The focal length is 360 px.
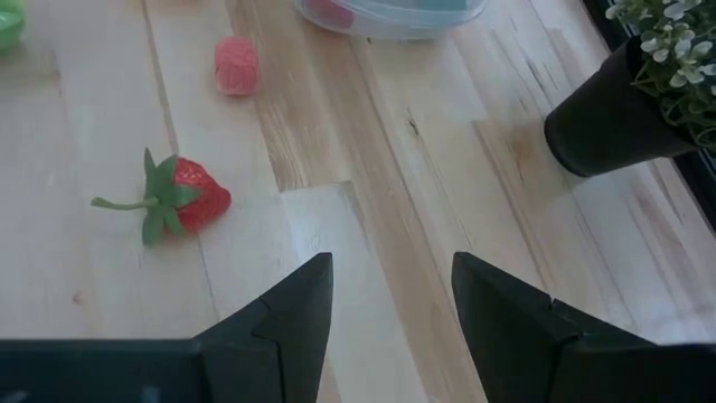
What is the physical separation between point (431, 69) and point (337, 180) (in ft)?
0.421

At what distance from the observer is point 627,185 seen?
0.323m

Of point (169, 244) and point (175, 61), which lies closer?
point (169, 244)

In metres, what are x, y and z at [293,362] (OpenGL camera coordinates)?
(-0.012, -0.028, -0.065)

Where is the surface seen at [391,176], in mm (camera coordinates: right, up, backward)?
(19, 18, -227)

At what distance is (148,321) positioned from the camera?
15.3 cm

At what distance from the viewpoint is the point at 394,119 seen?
24.4 cm

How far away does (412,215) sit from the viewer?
8.79 inches

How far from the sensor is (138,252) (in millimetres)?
161

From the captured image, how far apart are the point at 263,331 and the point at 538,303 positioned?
53 mm

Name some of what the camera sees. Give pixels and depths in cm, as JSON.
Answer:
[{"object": "plant", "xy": [643, 78], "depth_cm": 21.5}]

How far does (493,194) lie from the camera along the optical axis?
25.6 cm

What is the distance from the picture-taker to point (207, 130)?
19.2 centimetres

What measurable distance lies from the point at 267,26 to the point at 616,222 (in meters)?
0.308

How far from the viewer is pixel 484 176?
0.847ft

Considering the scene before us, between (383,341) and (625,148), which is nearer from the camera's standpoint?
(383,341)

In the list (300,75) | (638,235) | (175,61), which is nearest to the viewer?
(175,61)

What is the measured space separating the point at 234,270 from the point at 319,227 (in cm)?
4.9
